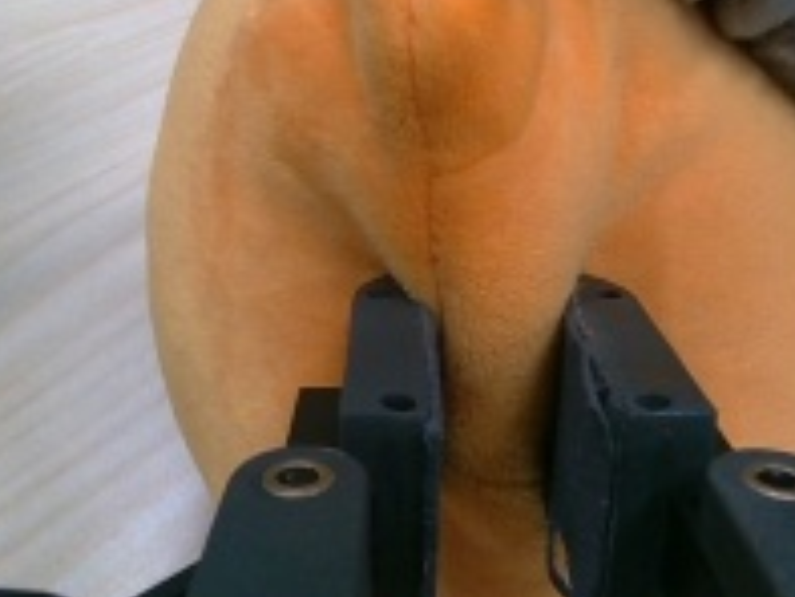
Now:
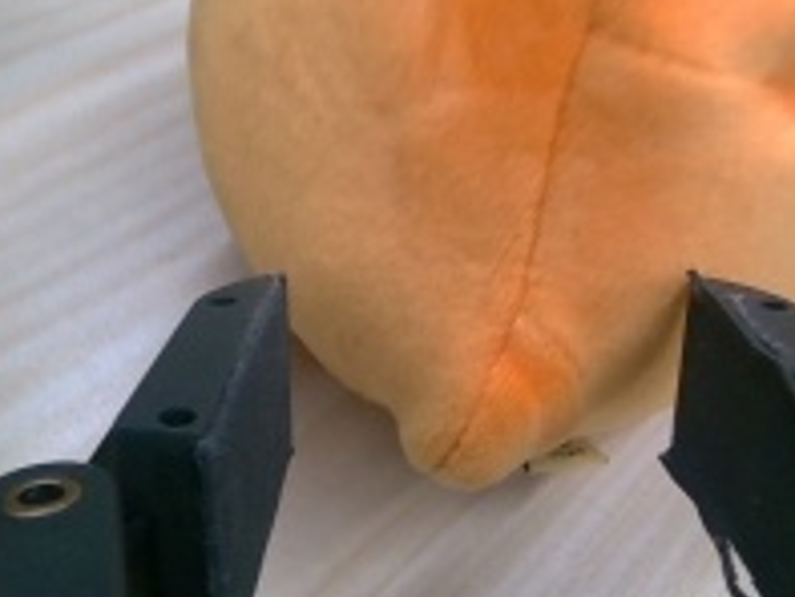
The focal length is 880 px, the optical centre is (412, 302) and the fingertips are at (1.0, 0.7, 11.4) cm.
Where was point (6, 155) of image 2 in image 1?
[49, 330]
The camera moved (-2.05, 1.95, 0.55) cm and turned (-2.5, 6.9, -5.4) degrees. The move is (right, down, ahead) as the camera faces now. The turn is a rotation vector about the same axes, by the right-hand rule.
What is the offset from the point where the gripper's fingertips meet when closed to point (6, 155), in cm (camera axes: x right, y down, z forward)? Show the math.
Match in image 1: (49, 330)
Lens distortion: small
With the camera's turn undone = (49, 330) rotated by (2.5, -6.9, 5.4) degrees = (-81, 251)
Shift in y = 251 − 155 = 96 px
Pixels from centre = 251 − 302 = -51 px
Depth = (focal length × move down − pixels from centre × move ahead) ÷ shift = (880 × 1.95 − (-51) × 0.55) ÷ 96 = (1716 − (-28.05)) ÷ 96 = 1744.05 ÷ 96 = 18.2 cm
Right of the camera = (x − centre x) × depth ÷ focal length = (6 − 412) × 18.2 ÷ 880 = -8.4 cm
Down from the camera = (y − centre y) × depth ÷ focal length = (155 − 302) × 18.2 ÷ 880 = -3.0 cm
Offset = (right, down, depth) − fingertips = (-8.4, -3.0, 18.2) − (1.0, 0.7, 11.4) = (-9.4, -3.7, 6.8) cm
If I closed now, would that point be between the fingertips? no
